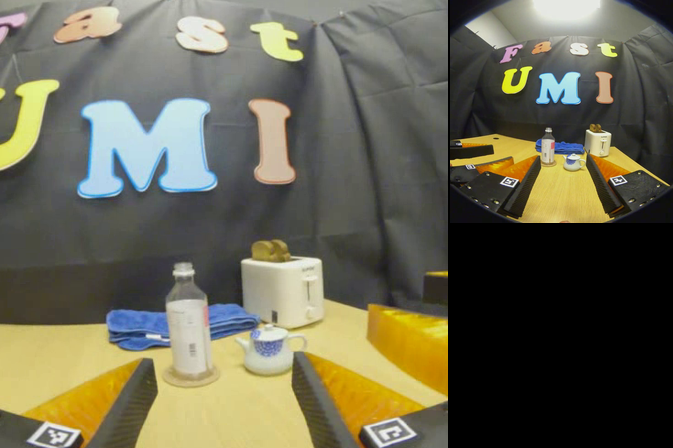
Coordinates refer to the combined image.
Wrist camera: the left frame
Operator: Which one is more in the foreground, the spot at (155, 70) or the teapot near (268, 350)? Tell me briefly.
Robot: Closer: the teapot near (268, 350)
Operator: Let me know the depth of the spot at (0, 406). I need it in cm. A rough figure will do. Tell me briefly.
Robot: Depth: 25 centimetres.
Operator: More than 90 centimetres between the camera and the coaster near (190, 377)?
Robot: no
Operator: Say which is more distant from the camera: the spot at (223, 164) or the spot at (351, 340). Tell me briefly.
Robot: The more distant is the spot at (223, 164).
